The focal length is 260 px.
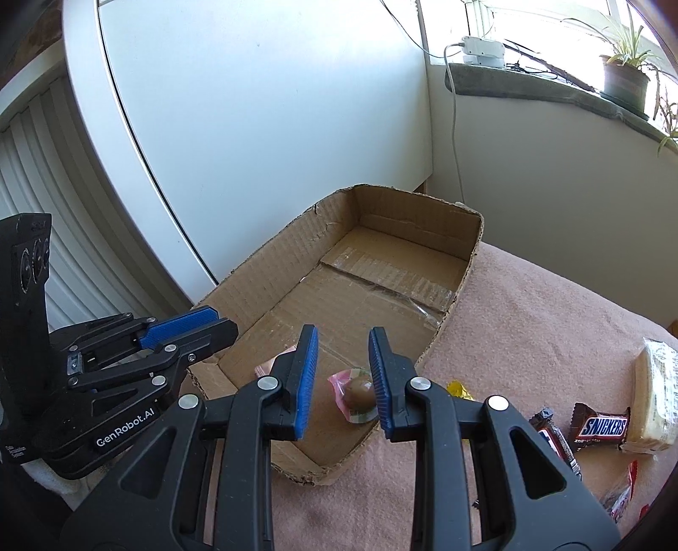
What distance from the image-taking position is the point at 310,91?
0.992ft

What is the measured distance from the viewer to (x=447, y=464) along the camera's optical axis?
4.3 cm

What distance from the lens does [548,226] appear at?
49.3 centimetres

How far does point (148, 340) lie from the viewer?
0.413 feet

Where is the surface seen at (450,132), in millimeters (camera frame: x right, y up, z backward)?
(279, 341, -552)

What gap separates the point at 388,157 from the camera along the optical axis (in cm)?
49.9

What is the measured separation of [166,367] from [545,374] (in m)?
0.27

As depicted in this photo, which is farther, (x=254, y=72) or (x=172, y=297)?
(x=172, y=297)

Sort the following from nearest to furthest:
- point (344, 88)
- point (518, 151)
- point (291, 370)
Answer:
point (291, 370) < point (344, 88) < point (518, 151)

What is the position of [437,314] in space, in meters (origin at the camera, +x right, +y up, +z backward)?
(0.089, -0.042, -0.222)

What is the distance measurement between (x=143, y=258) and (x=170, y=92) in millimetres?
263

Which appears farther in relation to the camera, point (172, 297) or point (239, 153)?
point (172, 297)

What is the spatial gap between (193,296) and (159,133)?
7.56 inches

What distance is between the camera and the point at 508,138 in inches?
17.86

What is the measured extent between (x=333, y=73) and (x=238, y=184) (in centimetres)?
22.4

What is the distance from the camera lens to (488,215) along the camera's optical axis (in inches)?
23.89

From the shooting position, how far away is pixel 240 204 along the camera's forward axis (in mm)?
298
